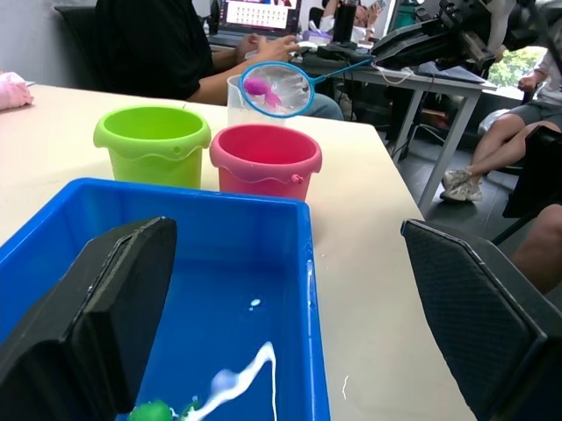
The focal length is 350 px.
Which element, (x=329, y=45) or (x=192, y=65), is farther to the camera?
(x=329, y=45)

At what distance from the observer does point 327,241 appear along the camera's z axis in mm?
388

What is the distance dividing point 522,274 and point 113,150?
35.4 centimetres

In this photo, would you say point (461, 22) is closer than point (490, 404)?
No

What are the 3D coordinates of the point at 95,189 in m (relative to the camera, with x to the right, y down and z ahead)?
(-0.147, -0.017, 0.278)

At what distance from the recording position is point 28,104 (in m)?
0.635

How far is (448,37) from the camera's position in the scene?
34.2cm

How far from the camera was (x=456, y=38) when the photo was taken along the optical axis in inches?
13.37

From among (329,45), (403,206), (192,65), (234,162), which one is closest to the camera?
(234,162)

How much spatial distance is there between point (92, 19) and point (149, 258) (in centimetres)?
112.3

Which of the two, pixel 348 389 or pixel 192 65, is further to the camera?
pixel 192 65

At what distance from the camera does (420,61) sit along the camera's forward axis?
0.356 metres

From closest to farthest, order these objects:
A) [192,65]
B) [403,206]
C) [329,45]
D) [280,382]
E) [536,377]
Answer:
[536,377] → [280,382] → [403,206] → [192,65] → [329,45]

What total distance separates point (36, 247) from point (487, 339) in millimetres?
258

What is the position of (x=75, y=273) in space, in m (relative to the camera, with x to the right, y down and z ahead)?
(-0.037, 0.012, 0.064)

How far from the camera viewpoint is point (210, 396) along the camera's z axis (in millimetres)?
213

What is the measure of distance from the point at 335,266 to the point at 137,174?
0.223 metres

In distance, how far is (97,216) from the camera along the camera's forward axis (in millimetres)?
291

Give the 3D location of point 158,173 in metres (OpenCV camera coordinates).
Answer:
(-0.122, -0.037, 0.353)

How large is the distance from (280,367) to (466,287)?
190mm

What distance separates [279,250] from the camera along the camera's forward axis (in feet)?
1.005

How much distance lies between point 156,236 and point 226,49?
1.329 m

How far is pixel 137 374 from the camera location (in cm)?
7.1
